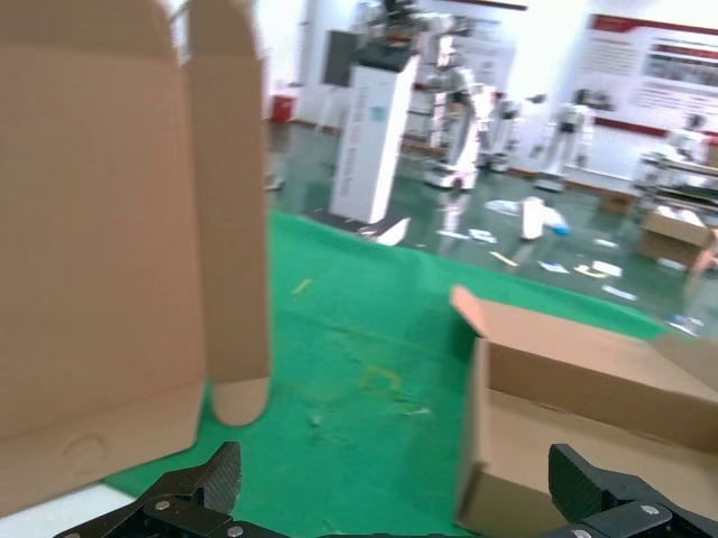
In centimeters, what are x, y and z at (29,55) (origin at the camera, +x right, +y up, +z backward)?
(-14.8, 9.7, -19.5)

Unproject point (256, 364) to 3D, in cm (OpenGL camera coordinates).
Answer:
(-8.3, -7.4, -34.8)

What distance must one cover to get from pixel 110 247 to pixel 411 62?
2146 millimetres

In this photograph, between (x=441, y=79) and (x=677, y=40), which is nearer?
(x=441, y=79)

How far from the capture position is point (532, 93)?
5330mm

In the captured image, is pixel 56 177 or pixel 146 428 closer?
pixel 56 177

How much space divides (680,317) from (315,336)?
277.2cm

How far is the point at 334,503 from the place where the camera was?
0.286 meters

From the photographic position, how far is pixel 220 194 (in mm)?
278

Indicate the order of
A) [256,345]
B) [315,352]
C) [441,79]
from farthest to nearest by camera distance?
[441,79] → [315,352] → [256,345]

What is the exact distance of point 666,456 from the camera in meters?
0.390

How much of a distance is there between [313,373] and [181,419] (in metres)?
0.124

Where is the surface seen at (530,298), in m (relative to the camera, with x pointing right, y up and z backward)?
(0.255, -0.041, -0.663)

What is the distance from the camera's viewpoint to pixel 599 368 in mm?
414

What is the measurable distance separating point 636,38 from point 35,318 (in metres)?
6.237

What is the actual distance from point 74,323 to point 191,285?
0.071m

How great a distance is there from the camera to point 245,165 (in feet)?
0.903

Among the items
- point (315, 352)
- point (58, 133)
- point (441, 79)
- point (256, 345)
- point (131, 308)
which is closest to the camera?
point (58, 133)

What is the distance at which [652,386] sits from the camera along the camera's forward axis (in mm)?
399

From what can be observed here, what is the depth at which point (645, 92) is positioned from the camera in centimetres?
499.3

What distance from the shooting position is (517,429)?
0.387 meters

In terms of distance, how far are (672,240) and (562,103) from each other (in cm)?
253.8

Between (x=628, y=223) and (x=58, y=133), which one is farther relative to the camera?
(x=628, y=223)
